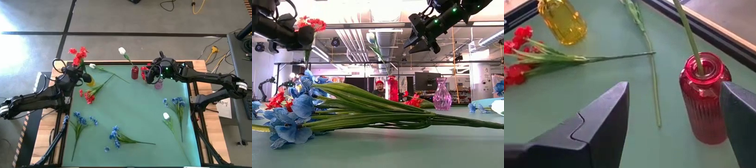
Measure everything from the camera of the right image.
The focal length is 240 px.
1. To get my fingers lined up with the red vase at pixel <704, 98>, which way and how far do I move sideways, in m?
Right by 0.033 meters
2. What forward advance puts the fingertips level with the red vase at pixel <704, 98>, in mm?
98 millimeters
